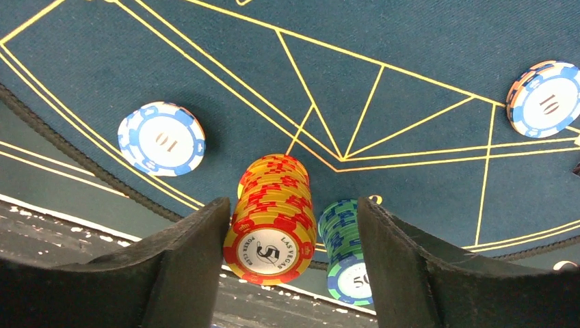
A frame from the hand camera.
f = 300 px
distance from fingertips to the white-blue chip at (162,137)? No need to be exact. Answer: approx 8cm
